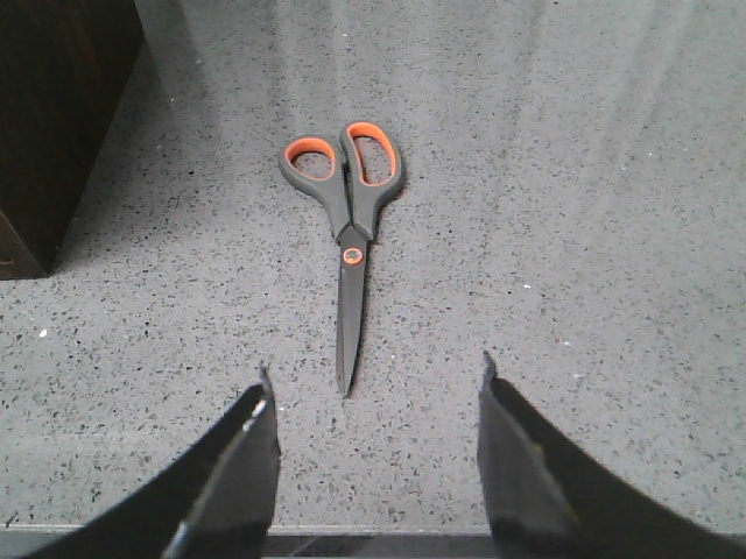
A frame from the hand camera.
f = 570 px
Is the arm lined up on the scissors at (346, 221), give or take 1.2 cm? No
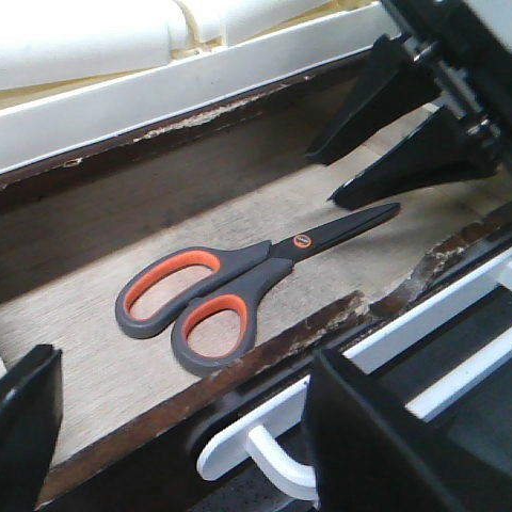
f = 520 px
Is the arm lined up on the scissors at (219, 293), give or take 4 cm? No
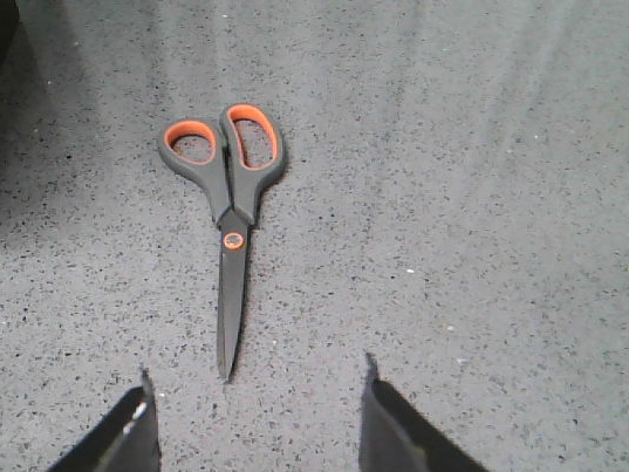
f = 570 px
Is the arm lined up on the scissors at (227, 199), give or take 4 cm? Yes
